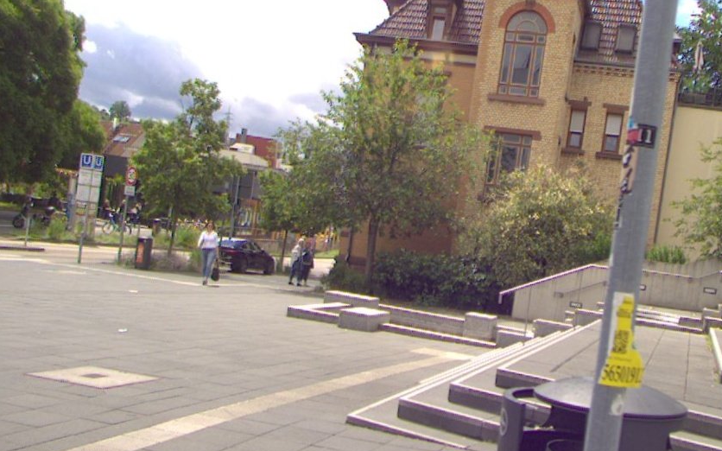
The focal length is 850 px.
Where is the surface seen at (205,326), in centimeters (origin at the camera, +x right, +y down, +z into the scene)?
(-235, 150, 1330)

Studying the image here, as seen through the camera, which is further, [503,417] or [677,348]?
[677,348]

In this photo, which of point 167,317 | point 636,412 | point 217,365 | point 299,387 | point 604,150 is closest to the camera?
point 636,412

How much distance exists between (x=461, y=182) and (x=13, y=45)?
86.0ft

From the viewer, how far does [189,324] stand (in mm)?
13332

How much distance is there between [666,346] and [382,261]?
15567 millimetres

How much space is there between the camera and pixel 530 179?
2466 centimetres

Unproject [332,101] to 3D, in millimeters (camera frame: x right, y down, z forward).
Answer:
(-831, -3766, 27321)

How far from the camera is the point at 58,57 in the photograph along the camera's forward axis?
155 ft

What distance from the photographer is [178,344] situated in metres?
10.6

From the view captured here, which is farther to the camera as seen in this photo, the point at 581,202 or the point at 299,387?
the point at 581,202

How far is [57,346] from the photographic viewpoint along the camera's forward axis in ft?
31.2

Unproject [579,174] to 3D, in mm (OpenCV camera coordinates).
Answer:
(6822, -1500, 26088)

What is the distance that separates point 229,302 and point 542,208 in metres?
10.0

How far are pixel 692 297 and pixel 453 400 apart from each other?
17.4 metres

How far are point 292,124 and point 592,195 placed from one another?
9390 millimetres

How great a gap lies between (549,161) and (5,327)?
66.9 feet

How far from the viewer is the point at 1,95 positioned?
4329cm

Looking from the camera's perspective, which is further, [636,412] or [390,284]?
[390,284]

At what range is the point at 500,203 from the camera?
24.7 meters

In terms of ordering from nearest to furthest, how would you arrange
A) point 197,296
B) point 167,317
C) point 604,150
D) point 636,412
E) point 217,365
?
1. point 636,412
2. point 217,365
3. point 167,317
4. point 197,296
5. point 604,150

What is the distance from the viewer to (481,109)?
2851 centimetres

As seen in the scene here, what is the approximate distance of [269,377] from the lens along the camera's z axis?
8.77m
